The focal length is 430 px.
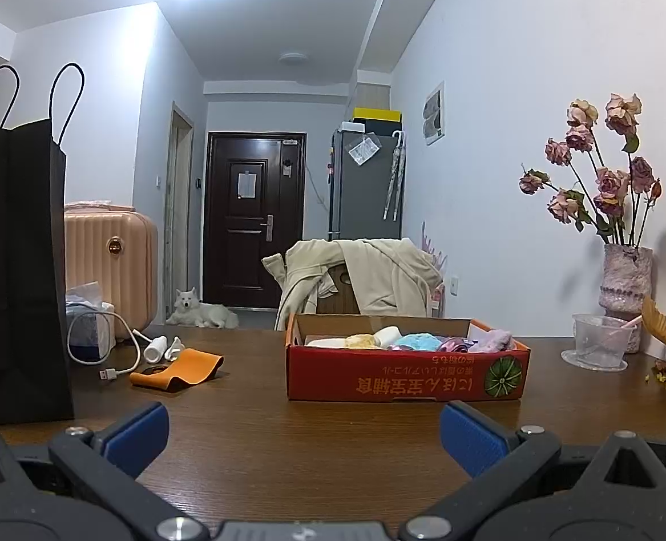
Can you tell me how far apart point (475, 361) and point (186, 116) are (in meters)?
4.125

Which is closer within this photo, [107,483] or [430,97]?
[107,483]

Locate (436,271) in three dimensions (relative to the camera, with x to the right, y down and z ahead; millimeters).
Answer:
(349, 2, 1407)

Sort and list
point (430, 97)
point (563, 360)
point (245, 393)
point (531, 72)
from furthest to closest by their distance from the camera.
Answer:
point (430, 97), point (531, 72), point (563, 360), point (245, 393)

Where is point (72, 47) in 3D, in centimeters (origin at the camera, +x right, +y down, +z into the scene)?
(-197.9, -179.3, 252.9)

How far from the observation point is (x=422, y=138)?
2.821 meters

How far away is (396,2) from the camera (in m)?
2.471

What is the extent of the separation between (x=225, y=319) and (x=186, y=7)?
2.929 metres

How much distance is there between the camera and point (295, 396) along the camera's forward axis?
1.678 ft

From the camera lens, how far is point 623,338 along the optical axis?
0.668 m

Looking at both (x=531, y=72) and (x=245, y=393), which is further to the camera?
(x=531, y=72)

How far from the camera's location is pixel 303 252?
4.675ft

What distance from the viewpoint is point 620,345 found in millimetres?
669

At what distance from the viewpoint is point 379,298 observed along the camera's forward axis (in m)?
1.401

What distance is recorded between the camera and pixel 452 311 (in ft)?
7.185

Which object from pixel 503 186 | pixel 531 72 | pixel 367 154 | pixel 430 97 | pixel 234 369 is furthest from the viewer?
pixel 367 154

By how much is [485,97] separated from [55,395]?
193.7cm

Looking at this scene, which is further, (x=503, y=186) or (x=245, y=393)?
(x=503, y=186)

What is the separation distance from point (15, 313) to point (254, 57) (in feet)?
13.792

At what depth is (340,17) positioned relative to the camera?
305.0 centimetres

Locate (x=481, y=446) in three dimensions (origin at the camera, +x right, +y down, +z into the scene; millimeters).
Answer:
(45, 51, 114)

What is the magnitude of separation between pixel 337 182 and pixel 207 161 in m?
2.279

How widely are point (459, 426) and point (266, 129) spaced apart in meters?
5.156
